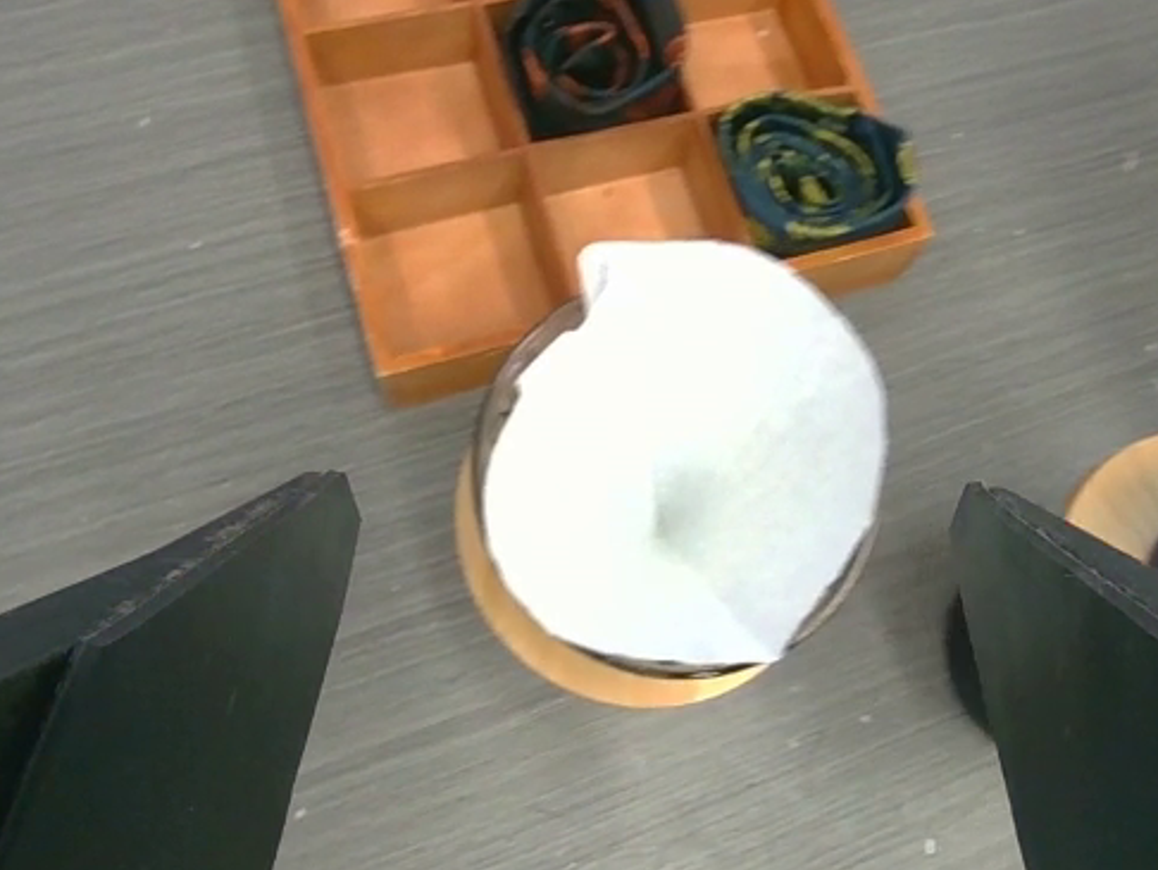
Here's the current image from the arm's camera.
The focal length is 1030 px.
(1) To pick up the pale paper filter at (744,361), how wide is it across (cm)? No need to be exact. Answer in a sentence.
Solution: Edge to edge, the pale paper filter at (744,361) spans 9 centimetres.
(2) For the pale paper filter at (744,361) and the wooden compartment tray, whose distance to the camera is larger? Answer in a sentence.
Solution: Of the pale paper filter at (744,361) and the wooden compartment tray, the one with the larger depth is the wooden compartment tray.
